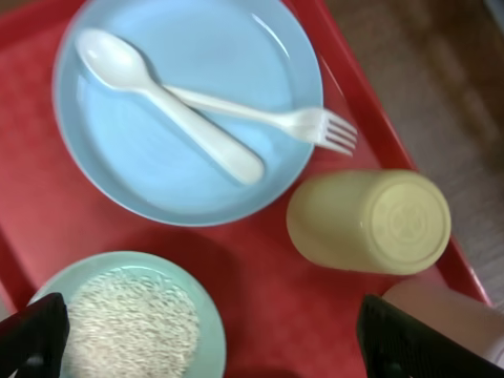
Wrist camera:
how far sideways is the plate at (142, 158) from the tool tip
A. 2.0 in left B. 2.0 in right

A. 2.0 in left

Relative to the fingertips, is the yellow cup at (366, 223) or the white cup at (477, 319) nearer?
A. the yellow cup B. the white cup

A. the yellow cup

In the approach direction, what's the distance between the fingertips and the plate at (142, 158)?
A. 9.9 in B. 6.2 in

B. 6.2 in

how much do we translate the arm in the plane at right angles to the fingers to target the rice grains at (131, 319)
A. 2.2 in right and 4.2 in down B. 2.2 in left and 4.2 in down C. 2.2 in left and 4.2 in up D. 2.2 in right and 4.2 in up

B. 2.2 in left and 4.2 in down

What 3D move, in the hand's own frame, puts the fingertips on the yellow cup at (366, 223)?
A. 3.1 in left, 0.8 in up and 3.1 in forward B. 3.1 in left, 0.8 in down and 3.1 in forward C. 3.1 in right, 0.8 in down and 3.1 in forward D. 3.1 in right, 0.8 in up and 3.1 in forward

C. 3.1 in right, 0.8 in down and 3.1 in forward

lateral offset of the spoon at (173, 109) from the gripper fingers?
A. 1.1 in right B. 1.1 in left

B. 1.1 in left

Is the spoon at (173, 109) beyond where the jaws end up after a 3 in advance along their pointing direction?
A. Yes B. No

A. Yes

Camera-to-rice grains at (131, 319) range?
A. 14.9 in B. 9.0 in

B. 9.0 in

